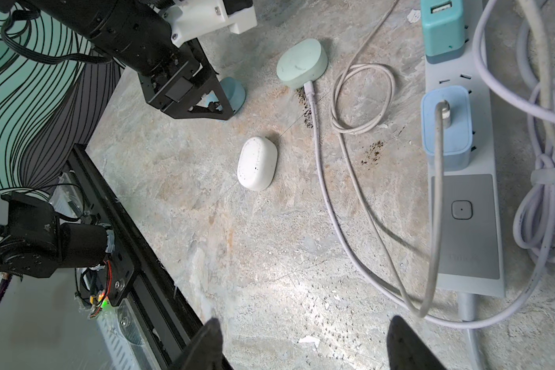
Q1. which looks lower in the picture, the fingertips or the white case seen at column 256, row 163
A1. the fingertips

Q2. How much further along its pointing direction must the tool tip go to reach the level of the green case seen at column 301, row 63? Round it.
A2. about 0.26 metres

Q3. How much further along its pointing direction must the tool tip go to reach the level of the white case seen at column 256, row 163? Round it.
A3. about 0.21 metres

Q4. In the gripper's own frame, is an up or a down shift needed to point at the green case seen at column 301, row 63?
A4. up

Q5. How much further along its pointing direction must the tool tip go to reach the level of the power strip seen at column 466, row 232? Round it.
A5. about 0.09 metres

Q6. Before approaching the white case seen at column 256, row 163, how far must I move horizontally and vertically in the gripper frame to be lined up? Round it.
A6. left: 0.05 metres; down: 0.03 metres

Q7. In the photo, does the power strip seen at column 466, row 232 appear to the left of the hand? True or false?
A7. false

